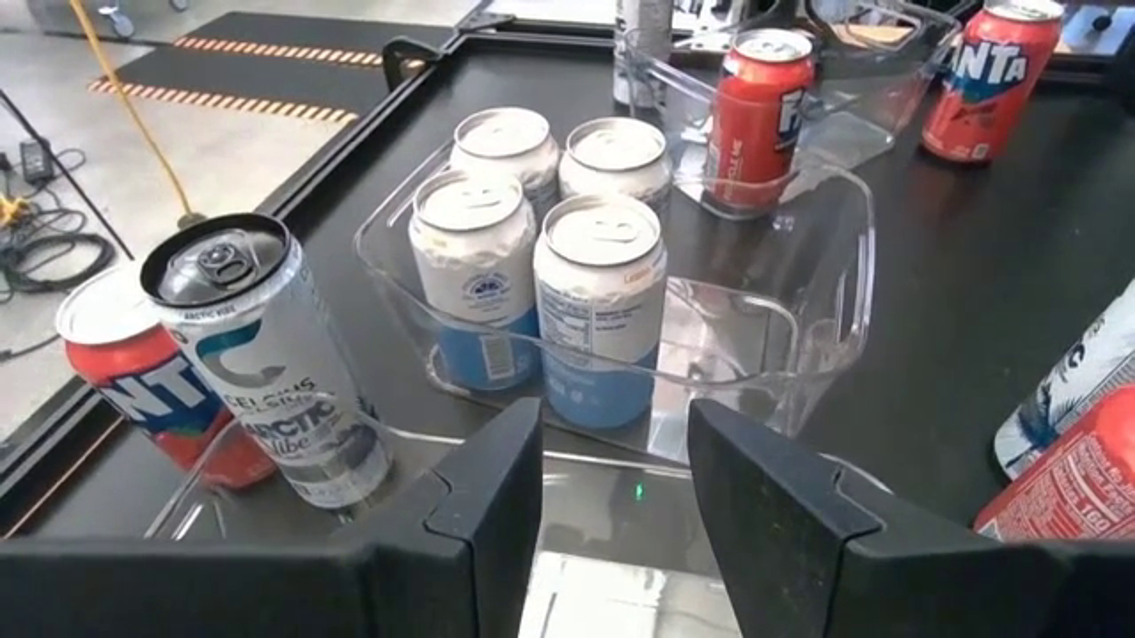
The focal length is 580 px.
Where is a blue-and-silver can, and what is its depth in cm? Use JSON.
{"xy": [600, 248], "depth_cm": 26.3}
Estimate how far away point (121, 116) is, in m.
2.50
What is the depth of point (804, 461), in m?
0.08
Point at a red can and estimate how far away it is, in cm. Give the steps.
Position in the image: (1011, 36)
Edge pixels: (954, 58), (1029, 95)
Apparent span = √((1029 − 954)² + (95 − 58)²) = 84 px
Actual span ≈ 6.7 cm
Depth = focal length × actual span / apparent span = 580 × 6.7 / 84 = 46.3 cm
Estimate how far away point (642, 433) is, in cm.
34.1
